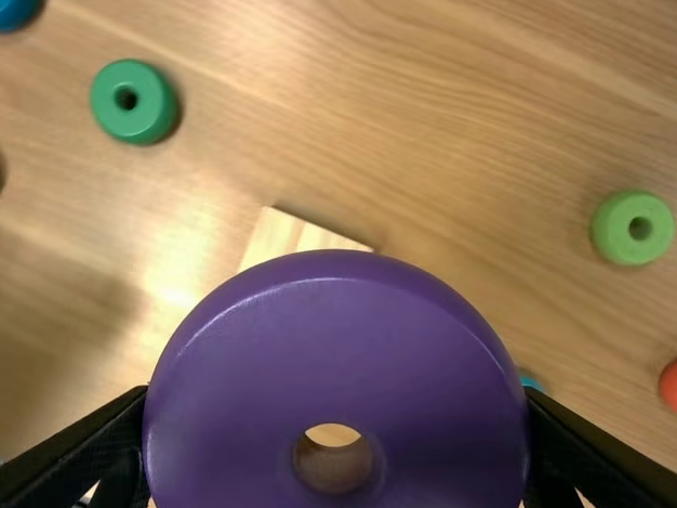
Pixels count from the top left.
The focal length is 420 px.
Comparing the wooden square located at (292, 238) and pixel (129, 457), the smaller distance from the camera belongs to pixel (129, 457).
